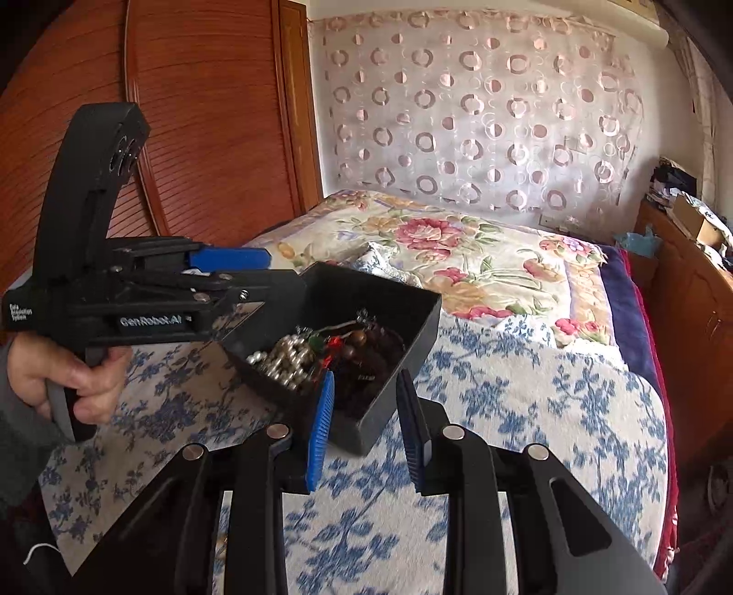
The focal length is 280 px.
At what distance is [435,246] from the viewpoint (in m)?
0.982

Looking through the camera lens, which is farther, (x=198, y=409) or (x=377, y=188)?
(x=377, y=188)

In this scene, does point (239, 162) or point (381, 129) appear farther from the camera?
point (381, 129)

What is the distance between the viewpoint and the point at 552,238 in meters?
0.993

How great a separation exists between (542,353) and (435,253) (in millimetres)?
756

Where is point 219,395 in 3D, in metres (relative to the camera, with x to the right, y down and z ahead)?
(-0.130, 0.078, 0.220)

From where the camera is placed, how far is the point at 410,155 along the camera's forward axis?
177.8 cm

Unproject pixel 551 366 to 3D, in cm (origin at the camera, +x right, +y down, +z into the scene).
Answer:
(17.0, 5.3, 21.3)

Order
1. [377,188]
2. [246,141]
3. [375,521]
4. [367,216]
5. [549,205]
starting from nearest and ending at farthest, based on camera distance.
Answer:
[375,521] < [246,141] < [367,216] < [549,205] < [377,188]

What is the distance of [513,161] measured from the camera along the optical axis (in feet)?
4.833

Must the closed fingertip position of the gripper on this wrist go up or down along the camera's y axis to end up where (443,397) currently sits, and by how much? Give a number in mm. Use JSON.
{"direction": "down", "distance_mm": 33}

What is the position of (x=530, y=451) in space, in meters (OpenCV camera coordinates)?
(0.047, 0.041, 0.063)

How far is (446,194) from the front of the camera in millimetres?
1844

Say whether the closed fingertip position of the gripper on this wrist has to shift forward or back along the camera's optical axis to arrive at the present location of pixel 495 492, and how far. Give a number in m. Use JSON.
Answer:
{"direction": "back", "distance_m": 0.078}

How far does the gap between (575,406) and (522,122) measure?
6.074ft

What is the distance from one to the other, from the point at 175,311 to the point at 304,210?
138.7 cm

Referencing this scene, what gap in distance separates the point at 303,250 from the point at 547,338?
0.788 metres

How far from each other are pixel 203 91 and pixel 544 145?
6.040 ft

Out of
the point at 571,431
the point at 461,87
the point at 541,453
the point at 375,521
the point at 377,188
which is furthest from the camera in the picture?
the point at 377,188

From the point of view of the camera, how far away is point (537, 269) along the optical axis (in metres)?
0.836

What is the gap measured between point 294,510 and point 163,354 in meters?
0.230

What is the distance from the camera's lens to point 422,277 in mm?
819

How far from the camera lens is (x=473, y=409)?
195mm

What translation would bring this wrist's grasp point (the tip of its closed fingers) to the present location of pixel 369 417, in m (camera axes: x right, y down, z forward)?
(0.001, 0.024, 0.020)

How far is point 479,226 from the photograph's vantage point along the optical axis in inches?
43.26

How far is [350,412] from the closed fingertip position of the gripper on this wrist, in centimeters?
7.8

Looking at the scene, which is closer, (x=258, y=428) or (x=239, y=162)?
(x=258, y=428)
